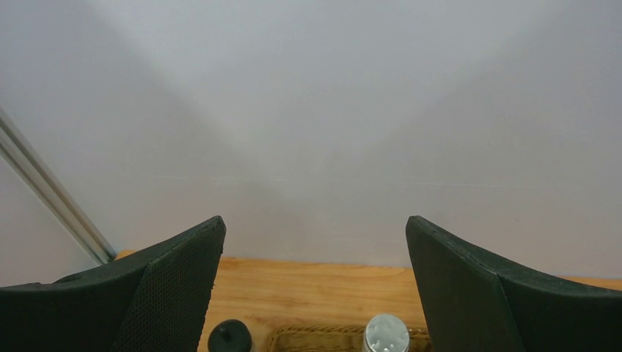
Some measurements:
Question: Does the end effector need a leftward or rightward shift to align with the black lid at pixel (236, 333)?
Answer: left

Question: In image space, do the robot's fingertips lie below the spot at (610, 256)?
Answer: no

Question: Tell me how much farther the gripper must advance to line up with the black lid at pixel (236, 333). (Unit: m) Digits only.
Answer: 0.041

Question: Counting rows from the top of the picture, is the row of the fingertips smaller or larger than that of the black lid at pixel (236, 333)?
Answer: smaller

